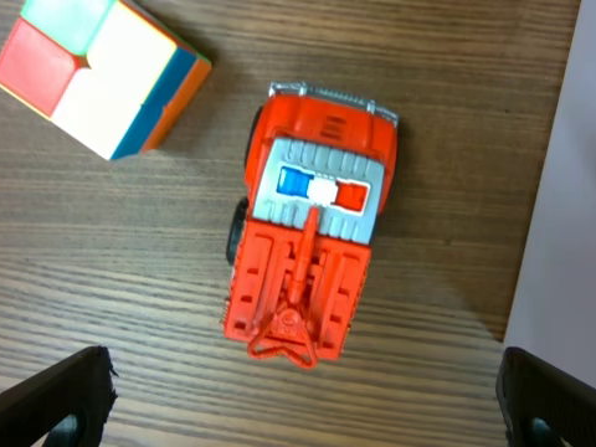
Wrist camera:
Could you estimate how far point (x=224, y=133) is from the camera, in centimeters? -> approx. 19.3 centimeters
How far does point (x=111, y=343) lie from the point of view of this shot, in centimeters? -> approx. 22.5 centimeters
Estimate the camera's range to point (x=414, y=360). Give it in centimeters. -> approx. 22.2 centimeters
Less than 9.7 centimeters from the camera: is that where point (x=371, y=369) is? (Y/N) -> N
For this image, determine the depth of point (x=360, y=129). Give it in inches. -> approx. 5.8 inches
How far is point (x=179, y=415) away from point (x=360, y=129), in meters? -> approx. 0.196 meters
